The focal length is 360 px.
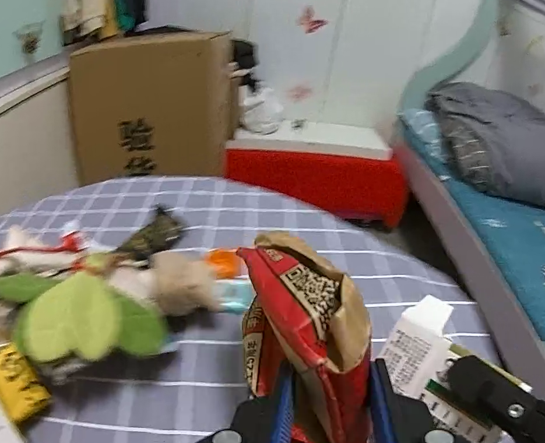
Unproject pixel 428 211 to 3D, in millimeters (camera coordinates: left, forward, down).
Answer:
(-585, 1267, -49)

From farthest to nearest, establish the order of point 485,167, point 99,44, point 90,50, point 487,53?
1. point 487,53
2. point 485,167
3. point 99,44
4. point 90,50

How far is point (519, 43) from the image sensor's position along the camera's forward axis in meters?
1.348

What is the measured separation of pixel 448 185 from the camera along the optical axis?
116.3 centimetres

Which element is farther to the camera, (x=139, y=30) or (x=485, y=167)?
(x=139, y=30)

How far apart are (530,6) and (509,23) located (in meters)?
0.173

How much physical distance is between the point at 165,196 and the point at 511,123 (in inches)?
51.71

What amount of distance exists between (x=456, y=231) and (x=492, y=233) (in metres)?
0.147

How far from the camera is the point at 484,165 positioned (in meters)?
1.067

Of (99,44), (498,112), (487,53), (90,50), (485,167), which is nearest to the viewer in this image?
(90,50)

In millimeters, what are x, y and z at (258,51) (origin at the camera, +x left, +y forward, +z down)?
(87, 1500, -773)

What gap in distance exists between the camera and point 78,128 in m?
0.956

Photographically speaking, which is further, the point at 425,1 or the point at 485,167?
the point at 425,1

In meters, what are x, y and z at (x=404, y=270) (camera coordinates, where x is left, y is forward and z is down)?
(-0.117, 0.300, 0.042)

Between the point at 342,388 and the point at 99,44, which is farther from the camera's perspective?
the point at 99,44

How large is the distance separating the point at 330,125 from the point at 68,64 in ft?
3.878

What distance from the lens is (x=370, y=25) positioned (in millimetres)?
1415

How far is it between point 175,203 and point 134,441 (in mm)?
254

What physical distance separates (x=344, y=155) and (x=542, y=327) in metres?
1.022

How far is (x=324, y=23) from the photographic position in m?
1.424

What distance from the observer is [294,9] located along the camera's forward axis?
4.557 feet

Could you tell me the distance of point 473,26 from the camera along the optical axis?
133.9 centimetres

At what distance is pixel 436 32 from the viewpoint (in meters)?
1.397
